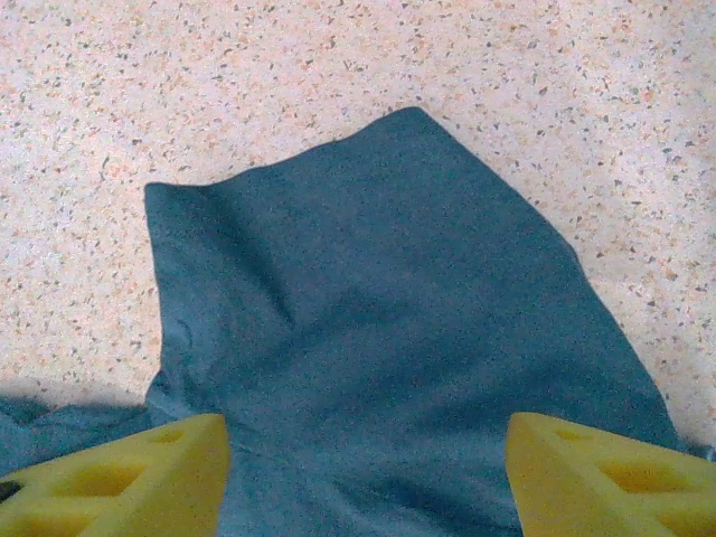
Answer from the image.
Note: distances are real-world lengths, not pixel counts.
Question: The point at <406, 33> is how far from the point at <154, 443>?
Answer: 18.9 centimeters.

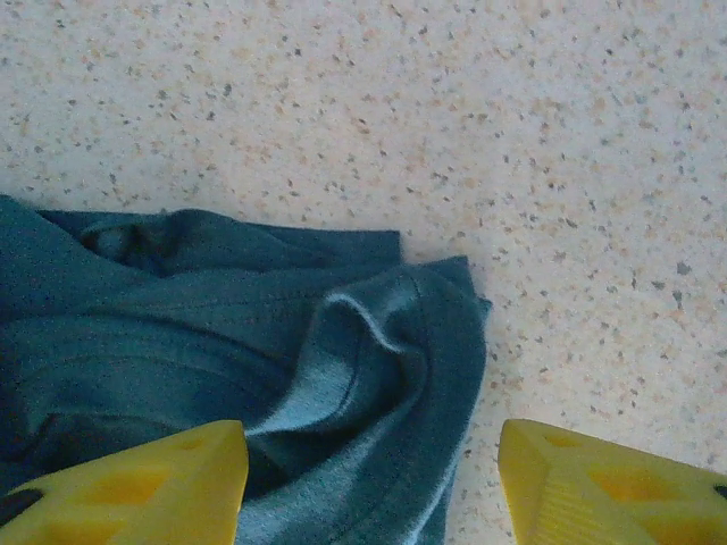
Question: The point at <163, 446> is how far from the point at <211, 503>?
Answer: 1.3 centimeters.

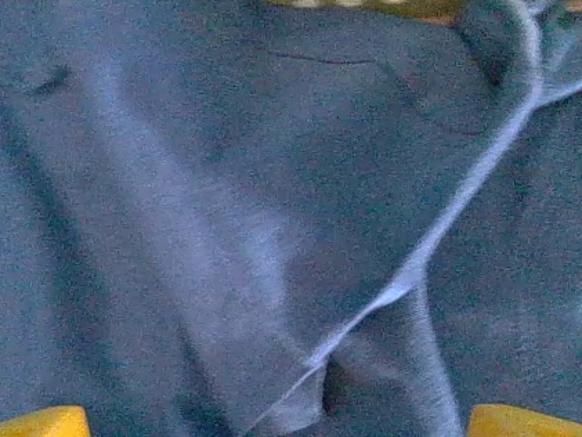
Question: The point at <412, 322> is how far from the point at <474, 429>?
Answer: 7.9 centimeters.

